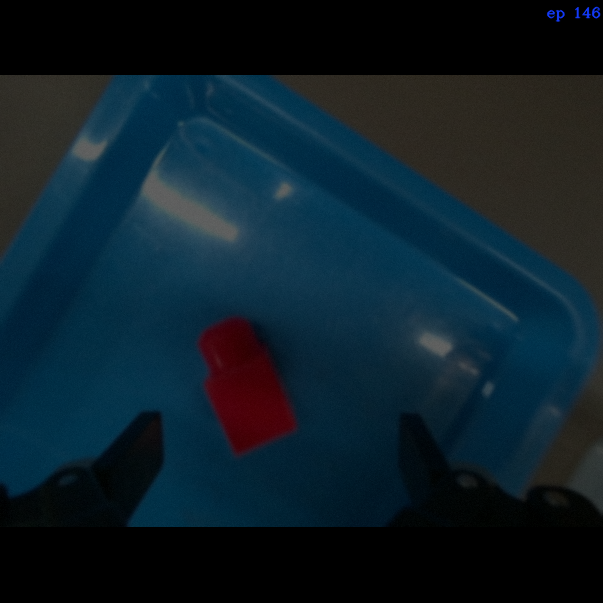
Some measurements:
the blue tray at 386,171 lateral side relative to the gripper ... right
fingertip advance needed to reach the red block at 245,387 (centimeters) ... 1.9
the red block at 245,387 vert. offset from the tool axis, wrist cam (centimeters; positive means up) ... 1.4
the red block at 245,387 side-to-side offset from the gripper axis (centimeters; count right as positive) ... -1.7
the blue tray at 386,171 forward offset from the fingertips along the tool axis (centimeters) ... 2.7
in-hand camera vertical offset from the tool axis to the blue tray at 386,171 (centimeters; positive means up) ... 11.2
